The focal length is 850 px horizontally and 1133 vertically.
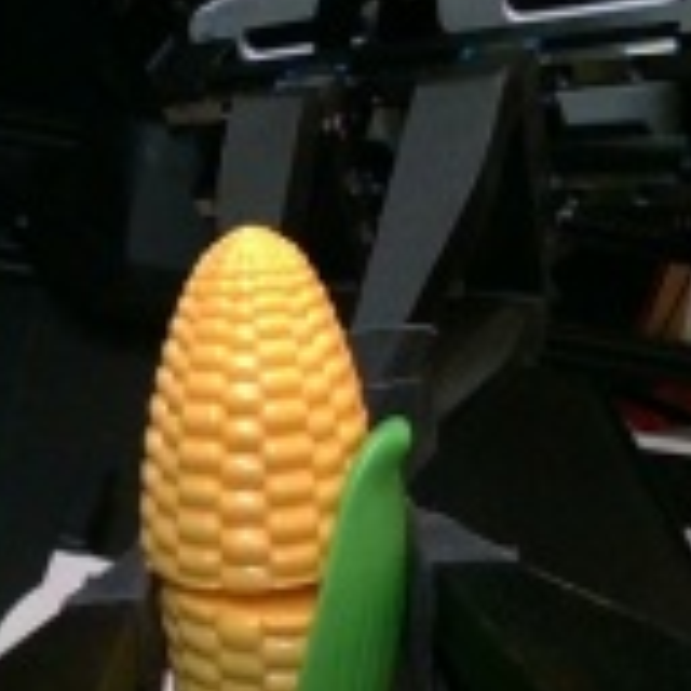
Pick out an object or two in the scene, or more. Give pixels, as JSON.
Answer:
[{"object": "cob", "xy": [267, 520]}]

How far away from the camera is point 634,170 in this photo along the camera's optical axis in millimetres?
197

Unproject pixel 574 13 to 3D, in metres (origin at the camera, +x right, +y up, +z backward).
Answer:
(0.045, 0.050, -0.177)

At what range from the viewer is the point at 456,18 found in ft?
0.598

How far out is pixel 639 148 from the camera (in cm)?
19.6

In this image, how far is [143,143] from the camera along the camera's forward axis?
0.664 meters

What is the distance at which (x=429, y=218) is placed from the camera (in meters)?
0.155

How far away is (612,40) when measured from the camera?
176mm

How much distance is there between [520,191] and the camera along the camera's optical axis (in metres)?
0.175

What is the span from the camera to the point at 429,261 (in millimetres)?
153
